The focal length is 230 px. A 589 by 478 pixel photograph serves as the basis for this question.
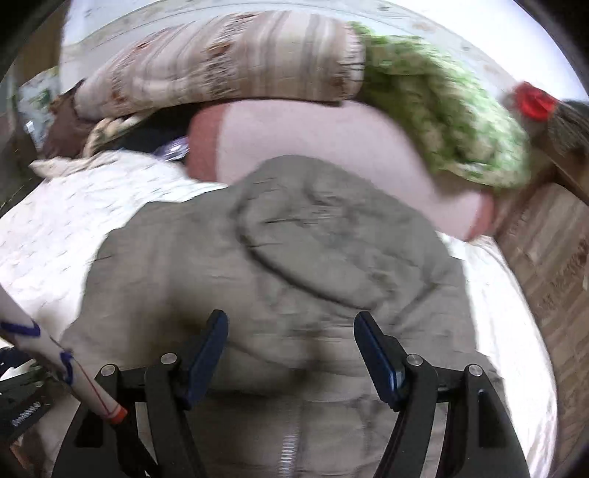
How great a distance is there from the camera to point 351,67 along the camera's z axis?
30.0cm

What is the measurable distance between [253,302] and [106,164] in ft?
1.832

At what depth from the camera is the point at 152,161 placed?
0.422 meters

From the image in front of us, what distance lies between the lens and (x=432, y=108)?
322 millimetres

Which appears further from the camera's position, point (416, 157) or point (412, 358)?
point (416, 157)

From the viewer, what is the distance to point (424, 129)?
1.114ft

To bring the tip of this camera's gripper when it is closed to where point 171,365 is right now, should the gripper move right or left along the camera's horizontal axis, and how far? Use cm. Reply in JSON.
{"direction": "left", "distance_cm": 4.3}

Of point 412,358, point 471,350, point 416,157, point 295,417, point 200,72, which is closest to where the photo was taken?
point 412,358

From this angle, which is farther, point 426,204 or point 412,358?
point 426,204

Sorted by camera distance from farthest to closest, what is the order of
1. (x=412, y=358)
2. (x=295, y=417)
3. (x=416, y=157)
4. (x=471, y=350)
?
(x=416, y=157) → (x=471, y=350) → (x=295, y=417) → (x=412, y=358)

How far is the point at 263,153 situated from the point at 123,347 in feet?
1.288

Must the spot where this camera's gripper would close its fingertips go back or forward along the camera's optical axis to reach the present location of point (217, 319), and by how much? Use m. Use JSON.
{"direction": "back", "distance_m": 0.032}

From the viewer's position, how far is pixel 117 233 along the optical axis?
192mm

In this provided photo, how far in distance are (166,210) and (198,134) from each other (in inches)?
10.00

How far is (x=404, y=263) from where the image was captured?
0.193 meters

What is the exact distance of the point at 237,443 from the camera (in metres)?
0.127

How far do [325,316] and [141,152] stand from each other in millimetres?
576

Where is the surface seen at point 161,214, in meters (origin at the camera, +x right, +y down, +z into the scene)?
(-0.166, -0.049, 0.252)

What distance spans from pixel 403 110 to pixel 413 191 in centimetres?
19.5

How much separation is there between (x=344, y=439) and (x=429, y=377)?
13.9cm

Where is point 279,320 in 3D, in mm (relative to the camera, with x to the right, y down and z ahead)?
(-9, 51, 163)

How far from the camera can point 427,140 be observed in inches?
13.73

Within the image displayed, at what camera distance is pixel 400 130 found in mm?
394

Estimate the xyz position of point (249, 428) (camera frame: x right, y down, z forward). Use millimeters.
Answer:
(-33, 140, 139)

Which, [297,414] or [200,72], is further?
[200,72]

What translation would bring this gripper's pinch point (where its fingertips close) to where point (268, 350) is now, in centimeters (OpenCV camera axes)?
(-1.7, 3.3, 2.0)

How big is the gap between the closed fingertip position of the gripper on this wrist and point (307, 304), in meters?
0.044
